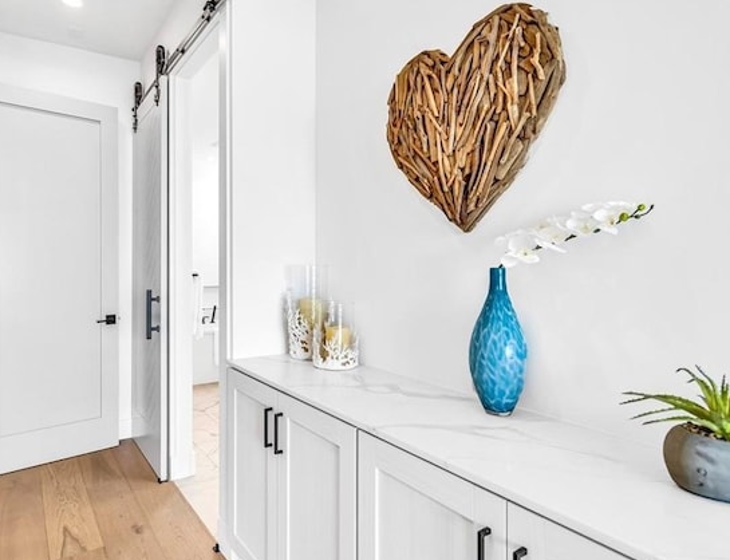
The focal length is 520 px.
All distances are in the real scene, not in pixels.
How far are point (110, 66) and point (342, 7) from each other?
2162mm

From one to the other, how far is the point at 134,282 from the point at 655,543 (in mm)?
3376

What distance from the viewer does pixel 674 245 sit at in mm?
1014

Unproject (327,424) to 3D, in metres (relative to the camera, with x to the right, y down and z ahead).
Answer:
(-0.10, 0.38, 1.37)

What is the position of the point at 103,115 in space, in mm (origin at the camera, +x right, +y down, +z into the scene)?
(-1608, -1008, 3256)

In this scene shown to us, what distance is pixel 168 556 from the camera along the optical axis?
81.3 inches

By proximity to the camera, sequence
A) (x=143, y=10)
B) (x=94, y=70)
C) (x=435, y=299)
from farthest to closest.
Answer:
(x=94, y=70), (x=143, y=10), (x=435, y=299)

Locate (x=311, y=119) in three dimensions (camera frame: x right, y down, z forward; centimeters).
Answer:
(-22, -67, 220)

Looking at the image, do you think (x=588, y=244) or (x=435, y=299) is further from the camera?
(x=435, y=299)

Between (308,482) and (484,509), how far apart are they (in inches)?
27.1

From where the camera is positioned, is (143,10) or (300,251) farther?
(143,10)

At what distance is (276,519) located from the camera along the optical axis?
5.38 ft

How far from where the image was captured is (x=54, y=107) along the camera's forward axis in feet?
10.1

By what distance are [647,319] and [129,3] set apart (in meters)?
2.97

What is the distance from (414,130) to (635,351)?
0.91m

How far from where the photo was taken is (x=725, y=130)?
0.94 meters

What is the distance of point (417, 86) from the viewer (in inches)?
63.2

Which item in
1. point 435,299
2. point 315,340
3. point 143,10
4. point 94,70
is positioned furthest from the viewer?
point 94,70

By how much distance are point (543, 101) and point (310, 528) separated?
1.30 metres

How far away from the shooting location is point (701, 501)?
781 millimetres

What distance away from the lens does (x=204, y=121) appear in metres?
4.43

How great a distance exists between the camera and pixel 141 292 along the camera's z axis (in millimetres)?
3266

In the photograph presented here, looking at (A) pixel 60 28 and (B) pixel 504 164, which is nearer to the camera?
(B) pixel 504 164
